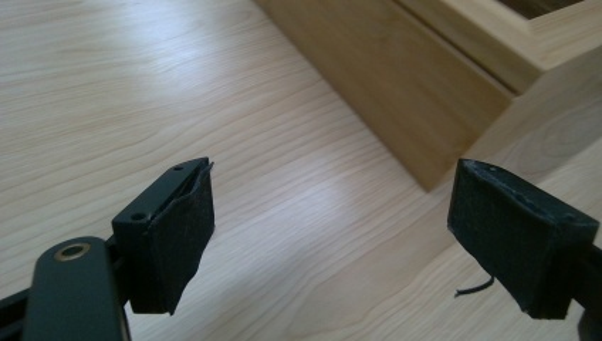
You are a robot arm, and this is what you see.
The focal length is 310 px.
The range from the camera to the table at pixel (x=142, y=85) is 20cm.
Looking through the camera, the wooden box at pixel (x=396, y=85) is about 17cm away.
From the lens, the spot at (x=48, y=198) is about 15cm away.
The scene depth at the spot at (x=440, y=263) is 16cm.
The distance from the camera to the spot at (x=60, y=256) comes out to 6cm.
